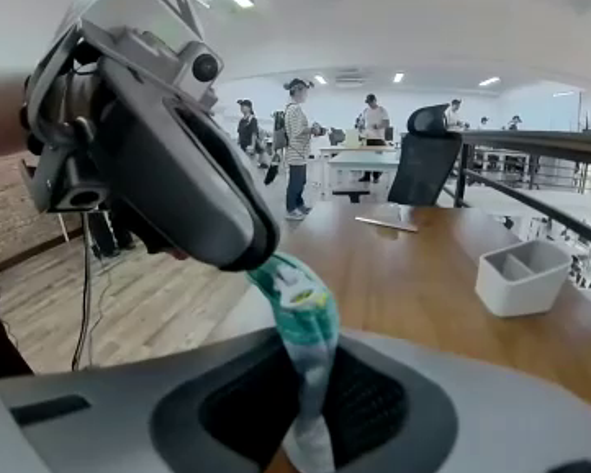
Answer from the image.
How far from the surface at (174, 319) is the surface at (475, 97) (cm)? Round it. 539
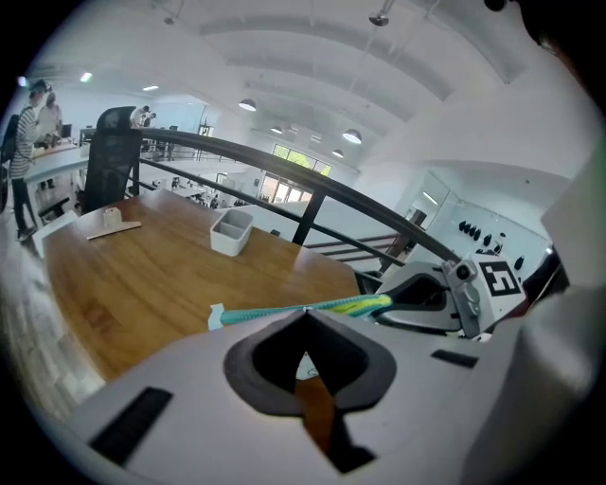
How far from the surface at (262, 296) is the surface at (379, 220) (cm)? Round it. 59
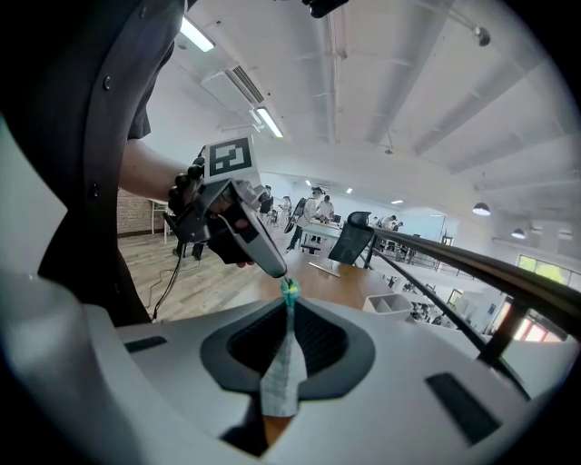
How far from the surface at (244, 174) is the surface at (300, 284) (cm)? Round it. 46
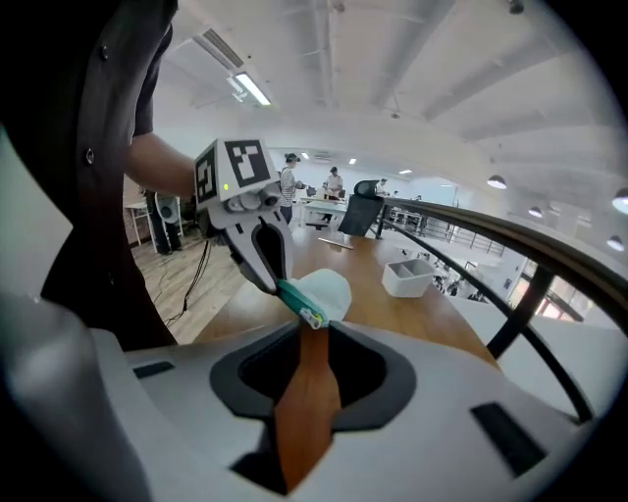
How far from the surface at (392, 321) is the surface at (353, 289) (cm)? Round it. 13
